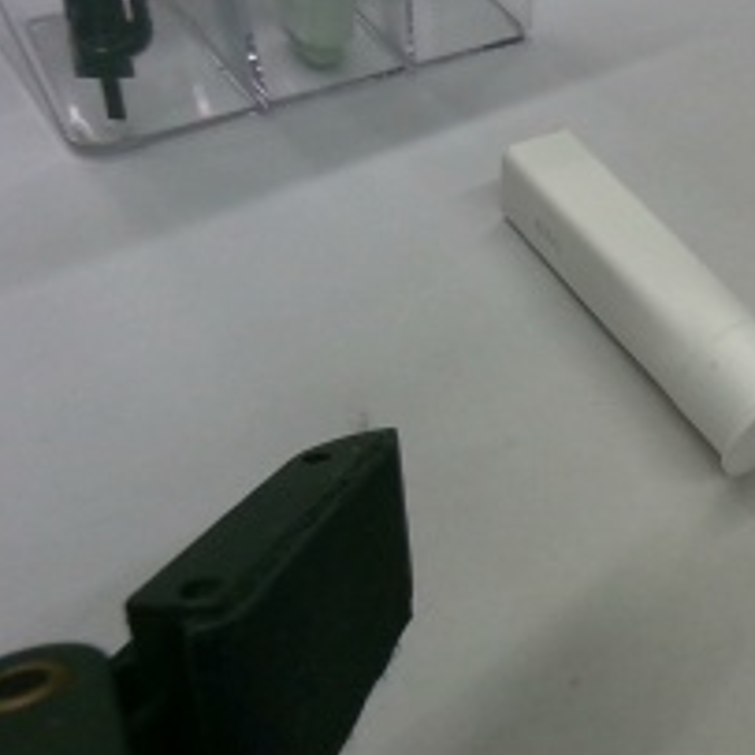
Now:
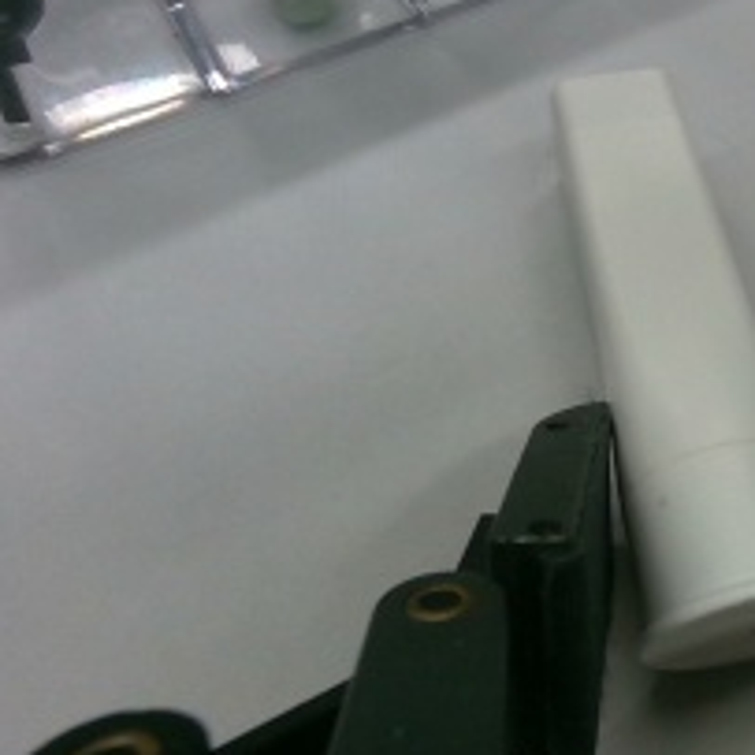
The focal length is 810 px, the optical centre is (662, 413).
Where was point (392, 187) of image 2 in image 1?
[406, 178]
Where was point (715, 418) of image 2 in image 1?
[666, 290]
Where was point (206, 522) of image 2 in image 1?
[314, 380]
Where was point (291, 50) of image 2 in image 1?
[315, 82]
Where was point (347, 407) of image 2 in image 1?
[401, 312]
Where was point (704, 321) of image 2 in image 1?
[651, 243]
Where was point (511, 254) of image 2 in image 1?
[499, 223]
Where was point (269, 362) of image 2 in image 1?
[338, 285]
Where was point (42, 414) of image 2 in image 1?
[174, 315]
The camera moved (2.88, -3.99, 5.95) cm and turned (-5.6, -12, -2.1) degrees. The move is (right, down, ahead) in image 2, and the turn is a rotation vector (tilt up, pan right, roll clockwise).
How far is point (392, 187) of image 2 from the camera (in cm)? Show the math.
Match in image 1: (406, 178)
Lens distortion: small
With the camera's turn undone = (406, 178) rotated by (5.6, 12, 2.1) degrees = (588, 95)
Parallax in x = 588 - 392 = 196 px
Pixels from centre = 588 - 662 = -74 px
Depth = (focal length * move right - pixels from centre * move ahead) / parallax = (810 * 2.88 - (-74) * 5.95) / 196 = (2332.8 - (-440.3)) / 196 = 2773.1 / 196 = 14.1 cm
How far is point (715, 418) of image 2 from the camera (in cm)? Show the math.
Match in image 1: (666, 290)
Lens distortion: small
With the camera's turn undone = (666, 290) rotated by (5.6, 12, 2.1) degrees = (847, 207)
Parallax in y = 207 - 418 = -211 px
Pixels from centre = 207 - 413 = -206 px
Depth = (focal length * move down - pixels from centre * move ahead) / parallax = (810 * (-3.99) - (-206) * 5.95) / (-211) = (-3231.9 - (-1225.7)) / (-211) = -2006.2 / (-211) = 9.5 cm
